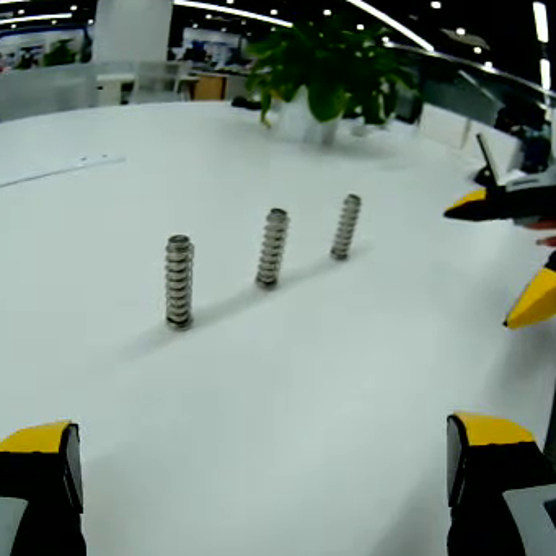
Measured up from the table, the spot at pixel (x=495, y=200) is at 8.9 centimeters.
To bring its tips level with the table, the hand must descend 3.9 centimeters.
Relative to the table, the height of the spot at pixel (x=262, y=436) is 0.0 centimeters.
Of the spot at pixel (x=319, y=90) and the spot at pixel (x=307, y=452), the spot at pixel (x=319, y=90) is higher.
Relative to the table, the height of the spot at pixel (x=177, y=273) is 4.2 centimeters.
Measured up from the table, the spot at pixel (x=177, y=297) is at 2.5 centimeters.
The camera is 14.9 centimeters above the table.
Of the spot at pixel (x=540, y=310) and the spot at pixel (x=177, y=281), the spot at pixel (x=177, y=281) is lower.
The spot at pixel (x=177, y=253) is 5.4 centimeters above the table.
